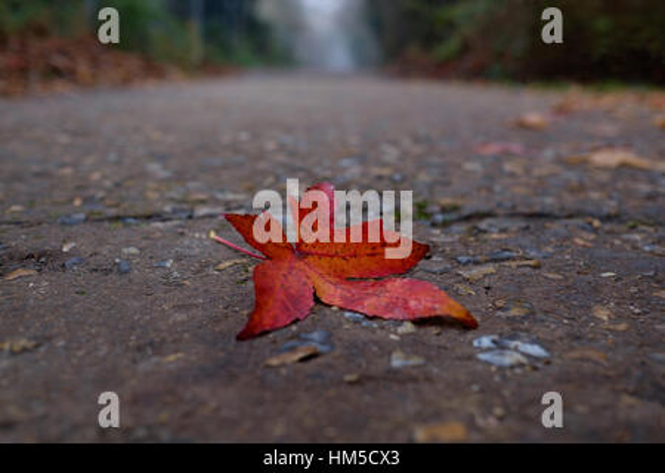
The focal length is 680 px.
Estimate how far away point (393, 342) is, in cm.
22.4
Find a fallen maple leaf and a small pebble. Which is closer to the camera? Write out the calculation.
Fallen maple leaf: at (331, 278), depth: about 24.6 cm
Small pebble: at (311, 340), depth: about 22.3 cm
Compare the depths: 22.3 < 24.6
Answer: small pebble
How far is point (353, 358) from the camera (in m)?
0.216
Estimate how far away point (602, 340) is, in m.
0.226
